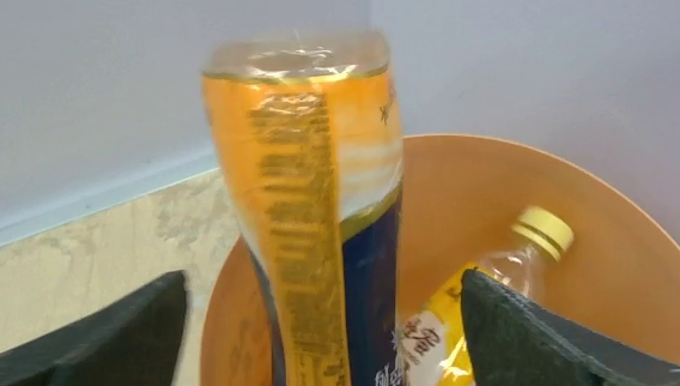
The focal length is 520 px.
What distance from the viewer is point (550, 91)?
330mm

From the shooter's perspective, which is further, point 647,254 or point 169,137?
point 169,137

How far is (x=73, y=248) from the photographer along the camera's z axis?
21.24 inches

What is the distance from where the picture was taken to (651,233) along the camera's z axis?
24.8 cm

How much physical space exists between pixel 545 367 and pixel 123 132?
1.740 feet

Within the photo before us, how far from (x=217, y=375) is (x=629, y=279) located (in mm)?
213

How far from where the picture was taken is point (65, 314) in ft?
1.63

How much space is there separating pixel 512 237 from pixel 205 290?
31.2cm

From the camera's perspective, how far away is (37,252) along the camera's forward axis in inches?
21.20

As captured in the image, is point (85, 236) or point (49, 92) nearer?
point (49, 92)

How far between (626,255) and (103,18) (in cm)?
43.1

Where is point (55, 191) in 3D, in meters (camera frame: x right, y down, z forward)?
(-0.310, -0.002, 0.558)

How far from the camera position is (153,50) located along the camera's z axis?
1.598ft

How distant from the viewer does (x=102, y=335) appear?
9.4cm

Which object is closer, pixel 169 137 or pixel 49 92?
pixel 49 92

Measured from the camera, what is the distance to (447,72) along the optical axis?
443 mm

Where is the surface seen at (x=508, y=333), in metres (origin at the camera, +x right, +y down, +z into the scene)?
(0.035, 0.030, 0.108)
